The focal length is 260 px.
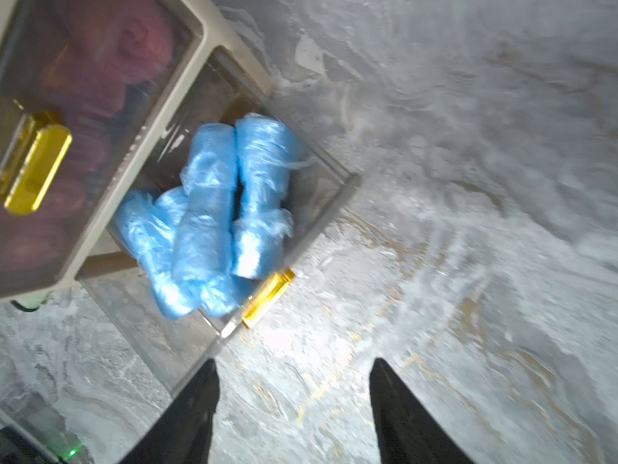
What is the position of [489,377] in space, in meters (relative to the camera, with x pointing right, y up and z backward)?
(0.123, -0.093, -0.186)

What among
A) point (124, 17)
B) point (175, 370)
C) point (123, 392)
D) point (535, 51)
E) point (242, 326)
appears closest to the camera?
point (124, 17)

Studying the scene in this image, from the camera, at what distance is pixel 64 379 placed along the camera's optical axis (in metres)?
0.302

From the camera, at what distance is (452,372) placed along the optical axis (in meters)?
0.192

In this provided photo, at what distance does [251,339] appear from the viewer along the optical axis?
0.762ft

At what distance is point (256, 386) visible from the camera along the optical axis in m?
0.234

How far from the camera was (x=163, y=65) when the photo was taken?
0.419ft

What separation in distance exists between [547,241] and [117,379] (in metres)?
0.405

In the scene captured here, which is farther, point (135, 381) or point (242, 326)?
point (135, 381)

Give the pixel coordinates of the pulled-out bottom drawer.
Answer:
(342,201)

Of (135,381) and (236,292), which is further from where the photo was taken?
(135,381)

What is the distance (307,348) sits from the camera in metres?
0.219

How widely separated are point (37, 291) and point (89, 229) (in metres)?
0.052

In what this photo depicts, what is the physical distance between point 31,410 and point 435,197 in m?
0.528

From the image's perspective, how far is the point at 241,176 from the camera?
170 millimetres

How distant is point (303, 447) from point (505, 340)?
0.177 metres

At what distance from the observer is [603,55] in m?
0.162

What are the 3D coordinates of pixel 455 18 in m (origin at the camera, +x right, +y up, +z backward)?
(0.099, 0.135, -0.179)
